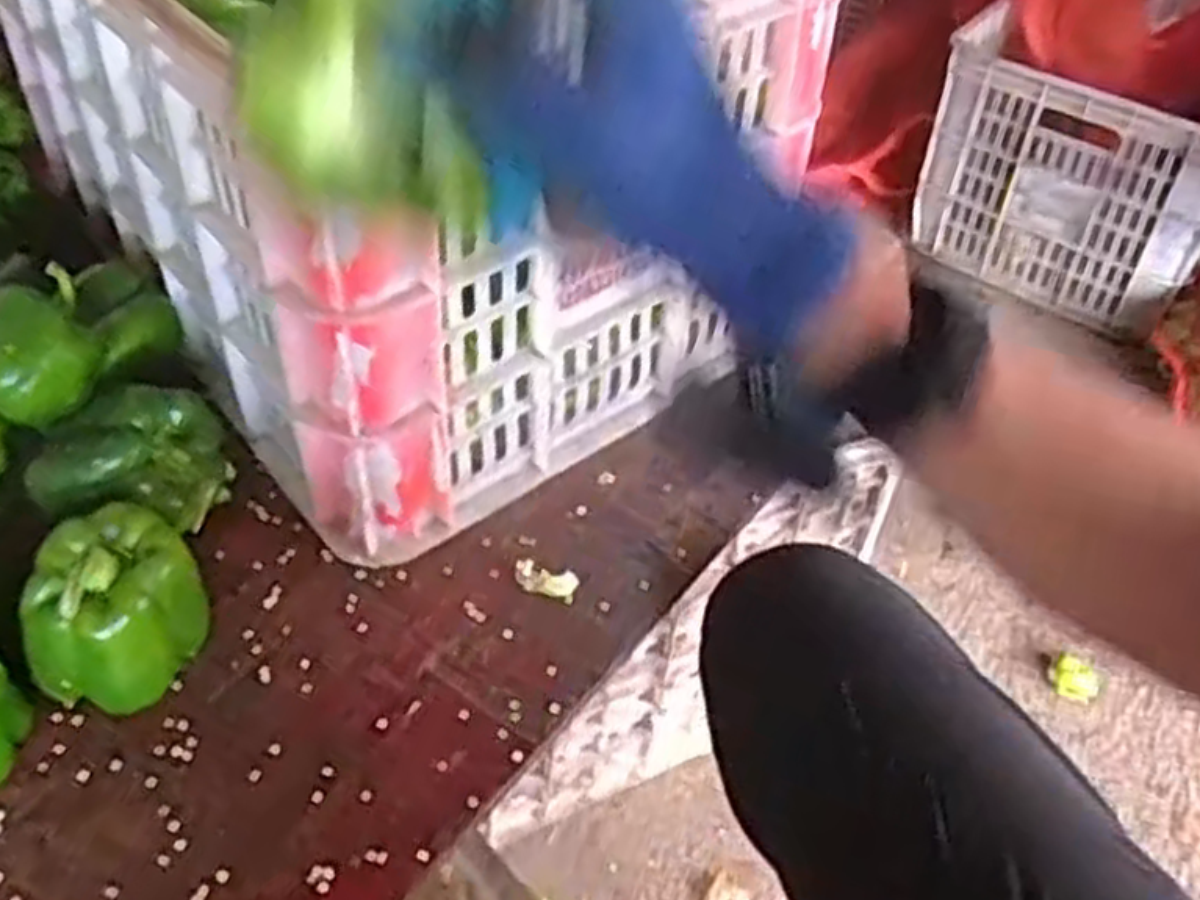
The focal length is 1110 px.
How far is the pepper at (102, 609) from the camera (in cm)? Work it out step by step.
Opposite edges: (113, 502), (113, 716)
Real size ≈ 10.3 cm
Apparent size = 716 - 502 = 214 px
Depth = focal length × real size / apparent size = 1110 × 10.3 / 214 = 53.4 cm
